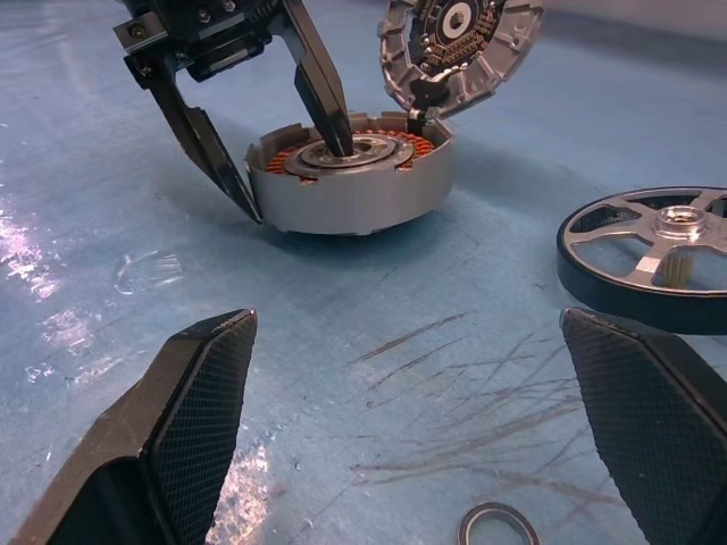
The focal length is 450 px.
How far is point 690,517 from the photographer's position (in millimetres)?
63

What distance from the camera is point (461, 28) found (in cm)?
20.9

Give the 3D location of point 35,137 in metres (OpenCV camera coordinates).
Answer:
(-0.214, -0.092, 0.293)

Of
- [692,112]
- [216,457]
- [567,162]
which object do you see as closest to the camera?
[216,457]

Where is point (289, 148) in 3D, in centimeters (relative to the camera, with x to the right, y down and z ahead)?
(-3.6, -6.5, 22.7)

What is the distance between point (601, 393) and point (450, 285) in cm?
10.1

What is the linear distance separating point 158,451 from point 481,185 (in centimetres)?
21.7

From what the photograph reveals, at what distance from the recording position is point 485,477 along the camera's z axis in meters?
0.123

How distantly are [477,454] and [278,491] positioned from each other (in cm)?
5.7

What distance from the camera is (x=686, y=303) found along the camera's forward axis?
140 millimetres

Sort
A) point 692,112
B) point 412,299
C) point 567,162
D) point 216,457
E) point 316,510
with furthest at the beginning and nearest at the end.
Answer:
point 692,112 > point 567,162 > point 412,299 > point 316,510 > point 216,457

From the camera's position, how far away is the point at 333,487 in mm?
121

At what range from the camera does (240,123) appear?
0.307 metres

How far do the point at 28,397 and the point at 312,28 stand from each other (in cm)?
17.5

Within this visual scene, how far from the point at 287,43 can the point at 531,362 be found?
167 mm

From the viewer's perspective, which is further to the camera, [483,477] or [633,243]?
[633,243]

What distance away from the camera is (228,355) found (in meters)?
0.086

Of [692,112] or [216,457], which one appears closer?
[216,457]

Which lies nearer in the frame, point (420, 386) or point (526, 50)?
point (420, 386)

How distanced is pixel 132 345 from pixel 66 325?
1.21 inches

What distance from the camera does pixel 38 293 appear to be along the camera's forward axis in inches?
7.05

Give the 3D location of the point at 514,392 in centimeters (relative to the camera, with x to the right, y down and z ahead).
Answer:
(5.0, 3.8, 14.4)

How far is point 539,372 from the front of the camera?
15.0 centimetres
